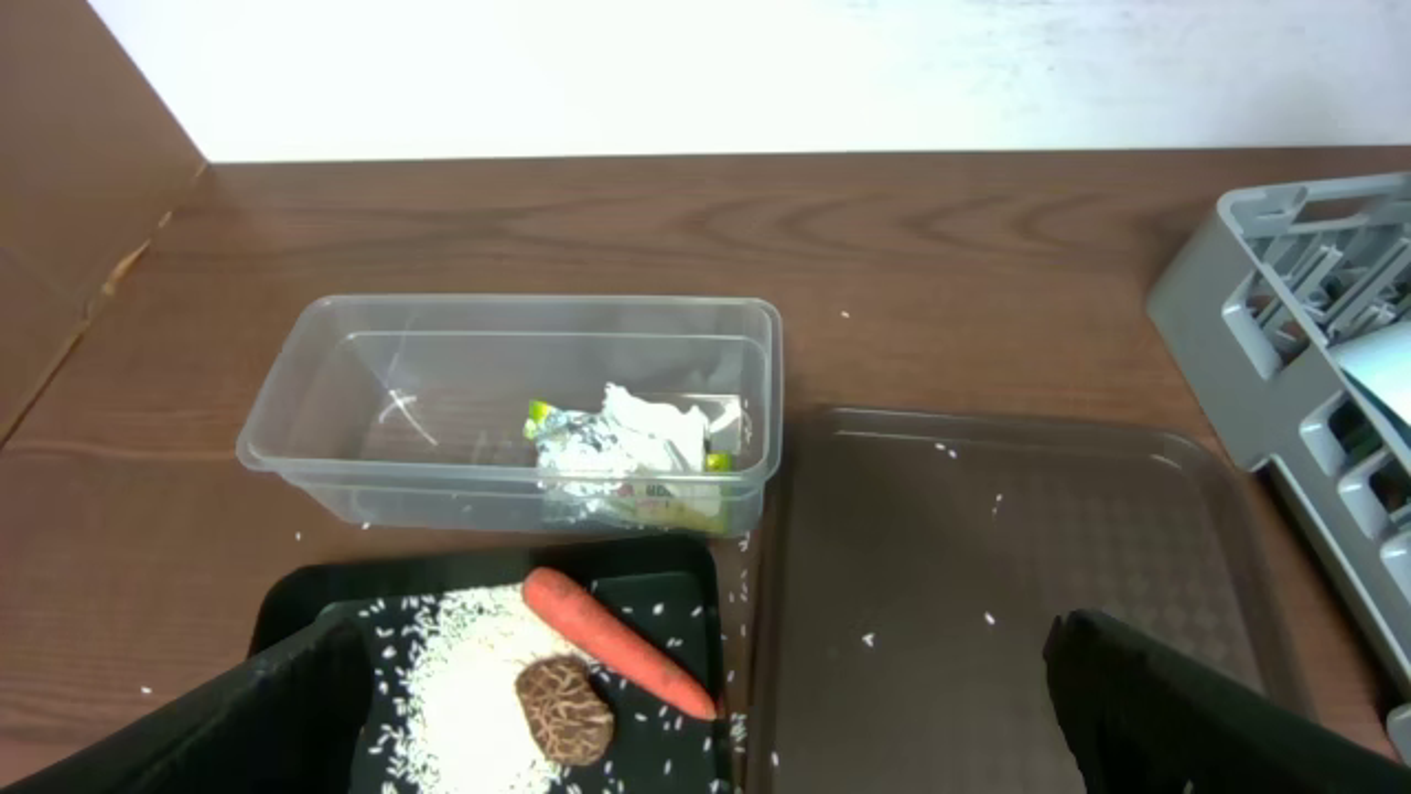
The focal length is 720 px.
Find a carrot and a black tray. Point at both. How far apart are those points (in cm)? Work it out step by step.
Carrot: pixel (561, 603), depth ≈ 42.2 cm
Black tray: pixel (649, 572), depth ≈ 45.6 cm
Difference in the image plane ≈ 5.0 cm
Depth difference = 45.6 - 42.2 = 3.4 cm
Straight-line distance = √(difference in the image plane² + depth difference²) = √(5.0² + 3.4²) = 6.0 cm
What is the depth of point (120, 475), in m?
0.528
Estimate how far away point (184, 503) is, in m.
0.511
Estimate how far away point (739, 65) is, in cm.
62.6
